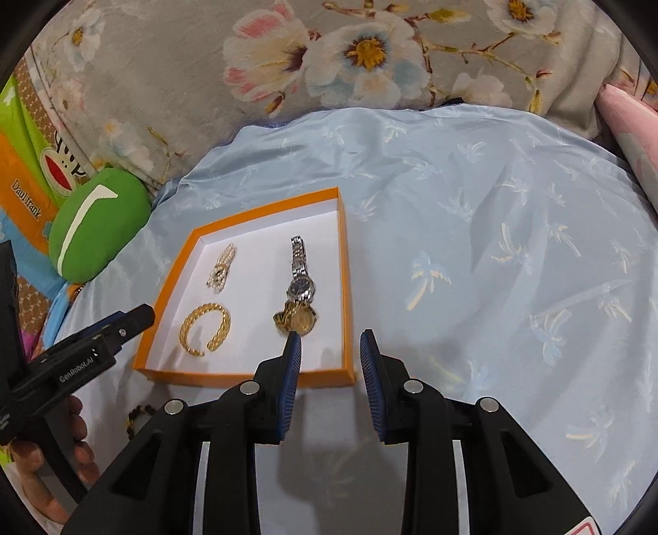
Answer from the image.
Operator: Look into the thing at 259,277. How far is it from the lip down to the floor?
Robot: 2.7 cm
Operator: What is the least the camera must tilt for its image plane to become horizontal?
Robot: 45°
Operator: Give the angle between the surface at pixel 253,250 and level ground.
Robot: 1°
